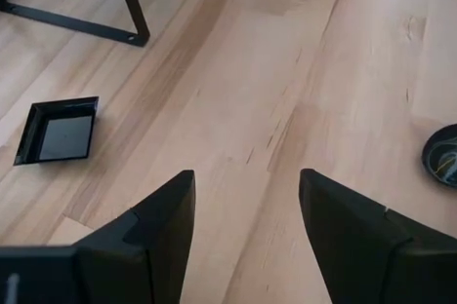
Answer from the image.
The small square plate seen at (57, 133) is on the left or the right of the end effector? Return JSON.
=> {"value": "left"}
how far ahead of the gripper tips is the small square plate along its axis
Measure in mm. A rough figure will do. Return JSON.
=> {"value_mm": 163}
